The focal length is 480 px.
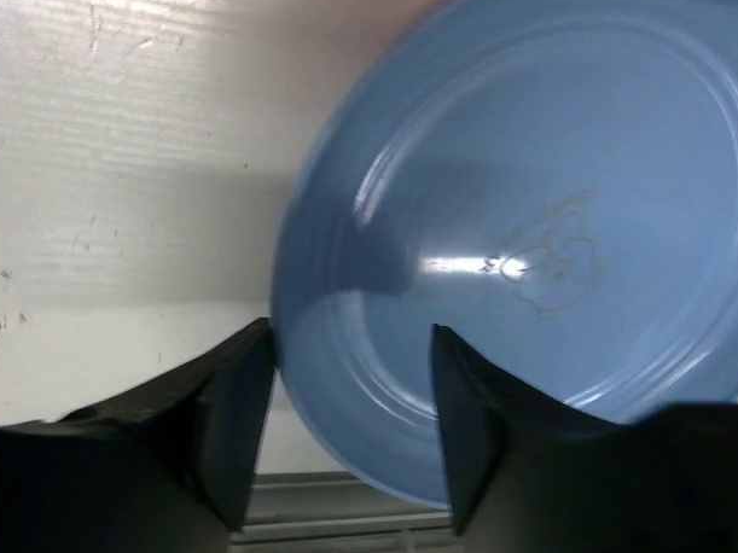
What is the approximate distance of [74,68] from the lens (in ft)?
0.401

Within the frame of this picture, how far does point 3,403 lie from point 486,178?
0.180 metres

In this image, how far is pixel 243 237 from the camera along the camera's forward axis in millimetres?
151

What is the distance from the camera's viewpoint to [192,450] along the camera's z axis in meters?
0.083

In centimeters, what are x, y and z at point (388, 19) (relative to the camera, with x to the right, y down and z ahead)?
(0.5, -7.1, 13.0)

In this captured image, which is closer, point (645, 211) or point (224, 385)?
point (224, 385)

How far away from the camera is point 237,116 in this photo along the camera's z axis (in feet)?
0.441

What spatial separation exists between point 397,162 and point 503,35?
0.143 ft

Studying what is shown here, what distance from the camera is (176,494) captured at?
76 millimetres

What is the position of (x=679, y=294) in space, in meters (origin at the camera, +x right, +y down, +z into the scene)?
(0.119, 0.007, 0.180)

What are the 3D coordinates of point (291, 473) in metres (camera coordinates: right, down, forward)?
(-0.033, 0.085, 0.203)

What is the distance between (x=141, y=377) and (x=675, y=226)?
7.75 inches

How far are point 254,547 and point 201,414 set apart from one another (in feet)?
0.584

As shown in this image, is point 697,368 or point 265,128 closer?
point 265,128

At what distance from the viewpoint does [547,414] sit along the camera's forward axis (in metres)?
0.077

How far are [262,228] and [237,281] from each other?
0.81 inches

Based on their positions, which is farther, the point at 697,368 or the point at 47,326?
the point at 697,368

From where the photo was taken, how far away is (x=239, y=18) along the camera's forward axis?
0.124m

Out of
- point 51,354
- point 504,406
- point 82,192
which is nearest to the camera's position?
point 504,406

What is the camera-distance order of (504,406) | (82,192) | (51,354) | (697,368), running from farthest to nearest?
(697,368)
(51,354)
(82,192)
(504,406)

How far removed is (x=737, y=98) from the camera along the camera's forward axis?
145 mm

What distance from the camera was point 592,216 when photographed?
160mm

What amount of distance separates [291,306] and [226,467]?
0.060 metres
